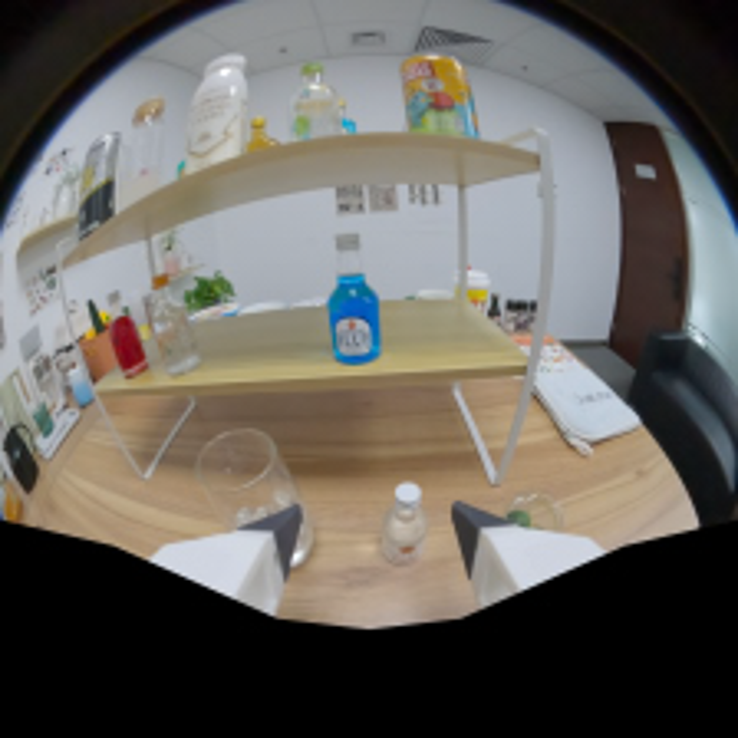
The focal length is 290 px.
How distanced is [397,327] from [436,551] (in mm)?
228

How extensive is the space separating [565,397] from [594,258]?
2413mm

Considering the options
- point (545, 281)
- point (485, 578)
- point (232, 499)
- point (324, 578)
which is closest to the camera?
point (485, 578)

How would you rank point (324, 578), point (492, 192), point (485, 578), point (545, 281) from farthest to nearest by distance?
point (492, 192)
point (324, 578)
point (545, 281)
point (485, 578)

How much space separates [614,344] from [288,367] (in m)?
3.134

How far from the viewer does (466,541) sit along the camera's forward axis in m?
0.100

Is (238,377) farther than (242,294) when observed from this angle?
No

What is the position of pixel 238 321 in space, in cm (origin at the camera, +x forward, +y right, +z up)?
(36.6, -18.0, 6.9)

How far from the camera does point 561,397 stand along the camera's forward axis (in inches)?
15.24

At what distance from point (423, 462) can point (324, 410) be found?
0.180 meters

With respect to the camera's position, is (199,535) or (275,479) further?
(199,535)

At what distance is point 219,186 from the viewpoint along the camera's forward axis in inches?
6.63

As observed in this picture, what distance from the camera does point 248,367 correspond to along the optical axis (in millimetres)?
238

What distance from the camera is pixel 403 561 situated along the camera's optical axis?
0.215 meters

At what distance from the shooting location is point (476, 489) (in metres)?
0.290

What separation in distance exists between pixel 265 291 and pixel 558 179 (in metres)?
2.507

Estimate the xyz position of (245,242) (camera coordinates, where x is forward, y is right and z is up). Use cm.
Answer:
(179.3, -89.2, 93.1)

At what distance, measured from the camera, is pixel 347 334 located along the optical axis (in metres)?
0.214

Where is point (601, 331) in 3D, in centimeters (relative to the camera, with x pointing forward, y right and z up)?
(212.4, 229.3, 39.6)

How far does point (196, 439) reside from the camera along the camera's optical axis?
384 millimetres

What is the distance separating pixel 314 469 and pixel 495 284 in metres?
2.072

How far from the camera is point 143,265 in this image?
1.023m

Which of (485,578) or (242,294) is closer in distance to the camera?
(485,578)
